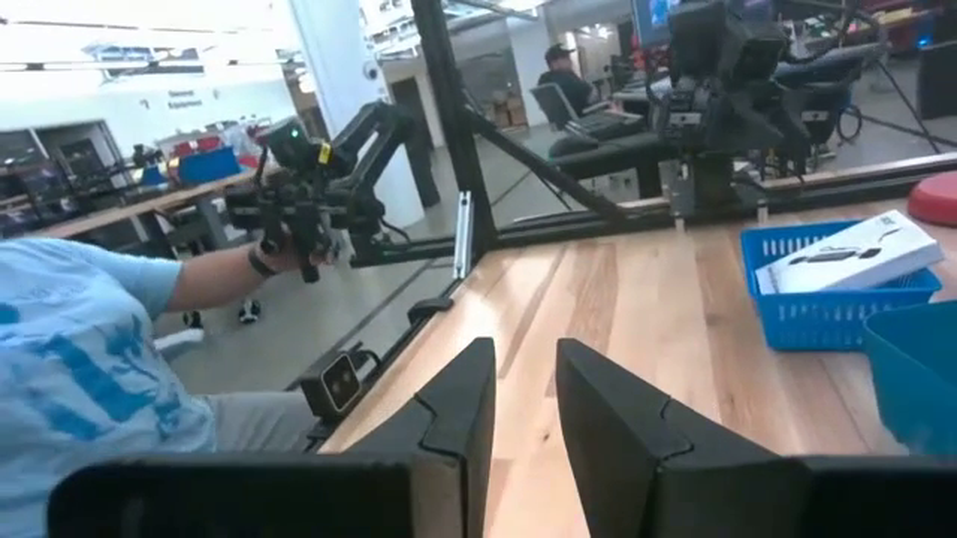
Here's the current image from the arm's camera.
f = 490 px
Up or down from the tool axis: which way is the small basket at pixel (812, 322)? down
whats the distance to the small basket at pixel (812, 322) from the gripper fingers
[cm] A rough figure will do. 35 centimeters
